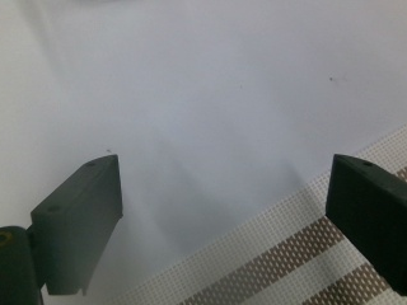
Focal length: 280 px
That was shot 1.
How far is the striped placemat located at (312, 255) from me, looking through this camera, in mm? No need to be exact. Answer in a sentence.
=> Looking through the camera, the striped placemat located at (312, 255) is about 111 millimetres away.
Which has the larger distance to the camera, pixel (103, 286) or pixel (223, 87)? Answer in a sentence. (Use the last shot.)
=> Comparing how far pixel (103, 286) and pixel (223, 87) are from the camera, the farther is pixel (223, 87).
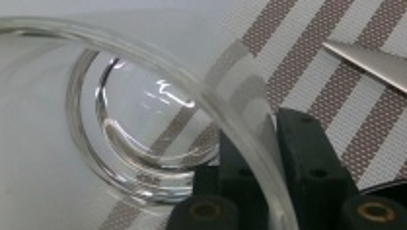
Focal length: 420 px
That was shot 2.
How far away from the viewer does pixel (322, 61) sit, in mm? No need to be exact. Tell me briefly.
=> The distance between the lens and pixel (322, 61) is 190 millimetres.
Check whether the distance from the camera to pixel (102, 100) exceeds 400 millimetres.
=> No
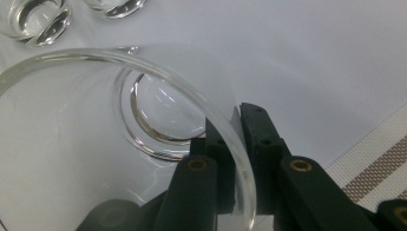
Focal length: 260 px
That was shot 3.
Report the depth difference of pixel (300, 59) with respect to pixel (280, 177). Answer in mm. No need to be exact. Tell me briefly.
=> The extra depth of pixel (300, 59) over pixel (280, 177) is 120 millimetres.
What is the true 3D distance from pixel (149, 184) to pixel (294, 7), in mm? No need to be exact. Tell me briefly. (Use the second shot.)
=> As the crow flies, pixel (149, 184) to pixel (294, 7) is 107 millimetres.
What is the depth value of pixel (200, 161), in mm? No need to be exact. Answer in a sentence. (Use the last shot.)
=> From where the picture was taken, pixel (200, 161) is about 77 millimetres away.
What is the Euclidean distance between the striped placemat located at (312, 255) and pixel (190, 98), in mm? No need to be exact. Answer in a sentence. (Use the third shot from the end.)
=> From the striped placemat located at (312, 255) to pixel (190, 98) it is 86 millimetres.
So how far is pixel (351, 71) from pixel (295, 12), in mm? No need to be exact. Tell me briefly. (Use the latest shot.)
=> The distance separating pixel (351, 71) and pixel (295, 12) is roughly 65 millimetres.
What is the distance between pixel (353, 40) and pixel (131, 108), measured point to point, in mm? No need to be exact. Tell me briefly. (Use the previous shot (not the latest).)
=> As the crow flies, pixel (353, 40) to pixel (131, 108) is 105 millimetres.
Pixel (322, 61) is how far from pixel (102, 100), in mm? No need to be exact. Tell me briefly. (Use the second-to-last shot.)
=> The estimated distance from pixel (322, 61) to pixel (102, 100) is 99 millimetres.
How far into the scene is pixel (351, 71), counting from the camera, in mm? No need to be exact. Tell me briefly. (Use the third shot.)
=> The camera depth at pixel (351, 71) is 183 millimetres.
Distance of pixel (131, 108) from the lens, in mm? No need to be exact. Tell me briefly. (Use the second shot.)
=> Pixel (131, 108) has a depth from the camera of 185 millimetres.
